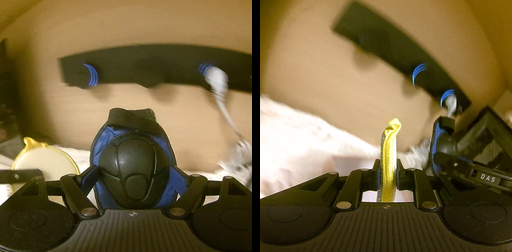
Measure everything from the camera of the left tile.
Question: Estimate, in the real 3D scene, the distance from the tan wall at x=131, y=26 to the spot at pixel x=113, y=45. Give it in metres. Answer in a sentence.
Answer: The distance of the tan wall at x=131, y=26 from the spot at pixel x=113, y=45 is about 0.052 m.

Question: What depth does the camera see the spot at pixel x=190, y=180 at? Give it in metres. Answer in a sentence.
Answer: The spot at pixel x=190, y=180 lies at roughly 0.084 m from the camera.

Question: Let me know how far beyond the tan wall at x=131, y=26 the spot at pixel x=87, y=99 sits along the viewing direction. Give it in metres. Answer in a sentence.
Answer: How much farther the spot at pixel x=87, y=99 is than the tan wall at x=131, y=26 from the camera: 0.114 m.

